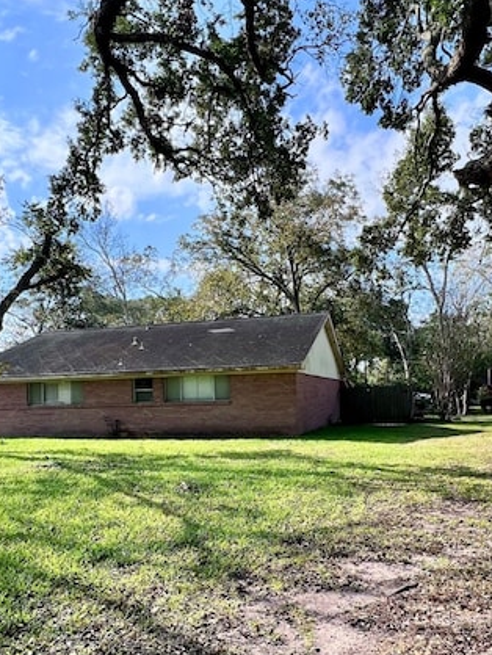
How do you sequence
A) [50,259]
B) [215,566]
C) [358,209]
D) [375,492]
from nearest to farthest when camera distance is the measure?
[215,566] < [375,492] < [50,259] < [358,209]

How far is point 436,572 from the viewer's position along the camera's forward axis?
13.0ft

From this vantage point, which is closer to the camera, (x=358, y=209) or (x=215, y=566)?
(x=215, y=566)

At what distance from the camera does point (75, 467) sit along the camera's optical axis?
9.79 m

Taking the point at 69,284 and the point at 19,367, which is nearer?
the point at 69,284

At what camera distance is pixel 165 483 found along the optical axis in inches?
313

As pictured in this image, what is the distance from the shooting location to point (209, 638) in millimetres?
2961

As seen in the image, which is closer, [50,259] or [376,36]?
[376,36]

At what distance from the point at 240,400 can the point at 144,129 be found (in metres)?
10.6

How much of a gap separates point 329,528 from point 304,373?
1298 cm

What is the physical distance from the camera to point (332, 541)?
4.90m

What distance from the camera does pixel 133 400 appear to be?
19259mm

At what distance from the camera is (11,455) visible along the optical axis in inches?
498

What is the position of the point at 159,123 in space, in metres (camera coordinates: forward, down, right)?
(9.45, -3.25, -1.44)

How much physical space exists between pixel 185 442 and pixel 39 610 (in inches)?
492

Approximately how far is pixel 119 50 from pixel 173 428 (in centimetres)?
1283

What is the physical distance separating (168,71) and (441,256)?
602cm

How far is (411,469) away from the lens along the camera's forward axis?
9320 millimetres

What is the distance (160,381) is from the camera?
1910cm

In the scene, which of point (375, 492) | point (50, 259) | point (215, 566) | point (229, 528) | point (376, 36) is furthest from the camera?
point (50, 259)

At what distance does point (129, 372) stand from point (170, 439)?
9.73 ft

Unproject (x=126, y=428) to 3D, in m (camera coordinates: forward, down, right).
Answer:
(19.12, 3.91, -4.45)

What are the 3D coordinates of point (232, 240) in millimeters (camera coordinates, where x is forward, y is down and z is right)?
(28367, -4142, -685)
